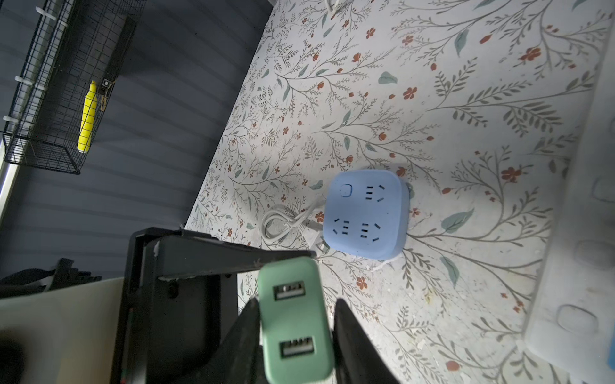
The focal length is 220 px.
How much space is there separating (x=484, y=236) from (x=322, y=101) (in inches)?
11.72

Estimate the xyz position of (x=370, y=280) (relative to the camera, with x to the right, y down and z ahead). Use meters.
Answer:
(0.090, 0.106, 0.260)

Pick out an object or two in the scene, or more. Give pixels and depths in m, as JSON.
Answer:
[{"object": "blue square socket block", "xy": [366, 216], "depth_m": 0.252}]

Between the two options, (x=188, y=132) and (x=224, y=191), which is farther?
(x=188, y=132)

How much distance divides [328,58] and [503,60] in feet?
0.86

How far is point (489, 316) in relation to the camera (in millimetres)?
186

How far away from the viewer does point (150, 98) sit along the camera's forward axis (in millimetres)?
554

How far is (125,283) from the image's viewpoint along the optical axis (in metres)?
0.12

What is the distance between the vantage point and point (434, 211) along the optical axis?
23.3 centimetres

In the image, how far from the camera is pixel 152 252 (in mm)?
119

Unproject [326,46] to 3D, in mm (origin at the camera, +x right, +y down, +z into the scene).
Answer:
(60, -256, 420)

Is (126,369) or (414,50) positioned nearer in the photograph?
(126,369)

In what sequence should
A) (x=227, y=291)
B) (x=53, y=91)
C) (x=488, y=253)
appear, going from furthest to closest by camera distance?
1. (x=53, y=91)
2. (x=488, y=253)
3. (x=227, y=291)

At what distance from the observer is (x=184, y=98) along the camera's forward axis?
0.60 meters

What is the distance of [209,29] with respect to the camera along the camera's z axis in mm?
584

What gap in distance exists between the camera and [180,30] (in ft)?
1.79

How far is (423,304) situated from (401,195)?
0.348 feet

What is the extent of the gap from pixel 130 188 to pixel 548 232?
782mm
